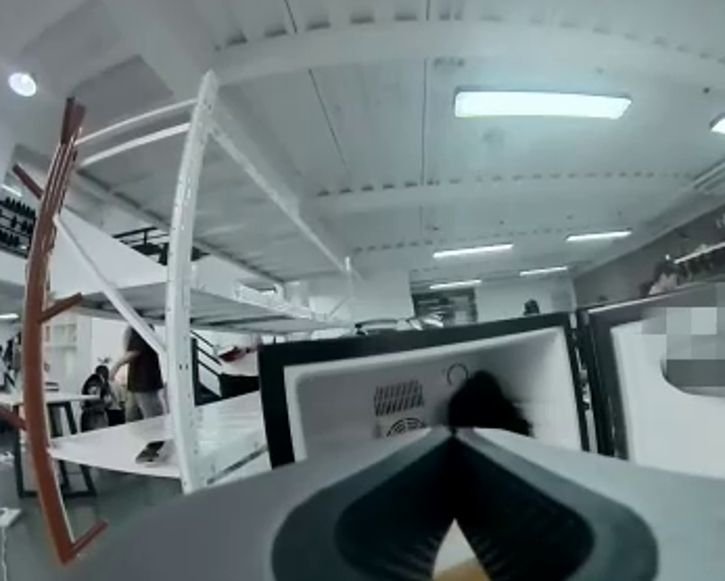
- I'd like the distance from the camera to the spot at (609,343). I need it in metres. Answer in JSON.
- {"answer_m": 0.34}
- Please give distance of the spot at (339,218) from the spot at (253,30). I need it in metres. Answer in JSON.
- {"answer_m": 2.49}
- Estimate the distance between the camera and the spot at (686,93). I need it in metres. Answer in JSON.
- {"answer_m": 1.40}
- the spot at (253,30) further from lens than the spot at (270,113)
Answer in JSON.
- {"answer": false}
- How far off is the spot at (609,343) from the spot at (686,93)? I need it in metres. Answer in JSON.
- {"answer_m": 2.97}
